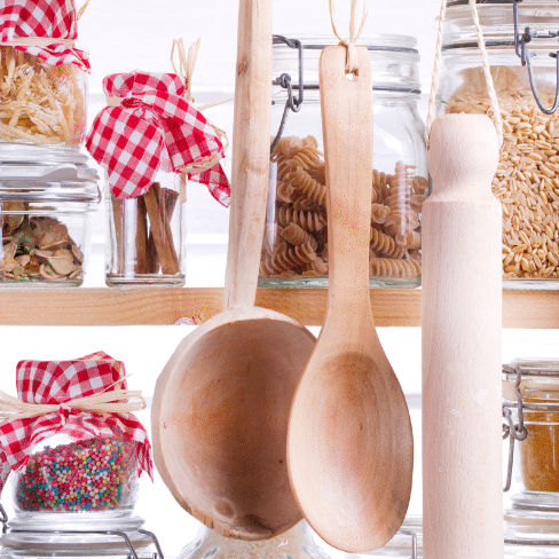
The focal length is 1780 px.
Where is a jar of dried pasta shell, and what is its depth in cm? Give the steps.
Pixel: (308, 166)
Endpoints: (322, 285), (362, 39)
Span in pixels = √((362 - 322)² + (285 - 39)²) = 249 px
True span ≈ 16.5 cm
Depth = focal length · true span / span in pixels = 1780 · 16.5 / 249 = 118.0 cm
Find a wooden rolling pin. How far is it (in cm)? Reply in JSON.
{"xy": [464, 410], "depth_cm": 106.1}
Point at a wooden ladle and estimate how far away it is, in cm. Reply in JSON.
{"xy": [245, 336], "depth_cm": 112.4}
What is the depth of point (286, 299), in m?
1.162
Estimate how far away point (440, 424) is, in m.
1.064
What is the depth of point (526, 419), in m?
1.185
